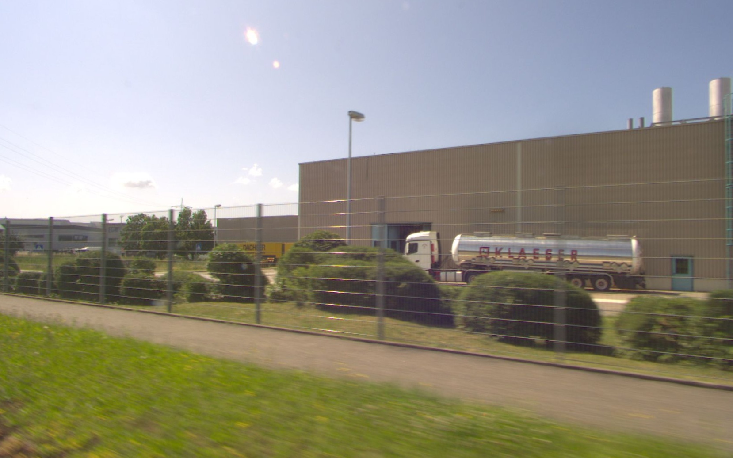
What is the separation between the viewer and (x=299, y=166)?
41.7 metres

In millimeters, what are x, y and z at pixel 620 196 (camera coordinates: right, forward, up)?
(17047, 28671, 2071)

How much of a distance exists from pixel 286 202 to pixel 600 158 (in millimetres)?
28280

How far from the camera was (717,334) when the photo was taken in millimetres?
6859

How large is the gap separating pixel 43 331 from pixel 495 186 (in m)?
30.4

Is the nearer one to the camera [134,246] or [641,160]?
[134,246]

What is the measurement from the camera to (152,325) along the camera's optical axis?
773 centimetres

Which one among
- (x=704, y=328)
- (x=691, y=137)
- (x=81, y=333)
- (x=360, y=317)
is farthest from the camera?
(x=691, y=137)

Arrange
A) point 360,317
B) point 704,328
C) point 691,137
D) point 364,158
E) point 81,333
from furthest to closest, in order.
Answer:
point 364,158
point 691,137
point 360,317
point 704,328
point 81,333

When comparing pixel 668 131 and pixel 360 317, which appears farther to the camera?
pixel 668 131

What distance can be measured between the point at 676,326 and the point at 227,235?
8069 mm

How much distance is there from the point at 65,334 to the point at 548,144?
102ft

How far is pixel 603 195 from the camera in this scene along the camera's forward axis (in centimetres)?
2917

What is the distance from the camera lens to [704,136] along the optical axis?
26635mm

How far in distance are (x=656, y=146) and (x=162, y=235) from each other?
3016 centimetres

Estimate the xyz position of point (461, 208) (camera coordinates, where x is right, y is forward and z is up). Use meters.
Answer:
(7.51, 33.91, 1.54)

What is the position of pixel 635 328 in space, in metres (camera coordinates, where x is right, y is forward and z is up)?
(4.77, 7.53, -1.69)

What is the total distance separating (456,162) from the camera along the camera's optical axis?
34.3 m

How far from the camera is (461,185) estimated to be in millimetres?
33993

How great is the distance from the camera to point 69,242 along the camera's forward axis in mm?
11294

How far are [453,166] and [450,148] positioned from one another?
142cm

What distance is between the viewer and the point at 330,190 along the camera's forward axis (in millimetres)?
39974
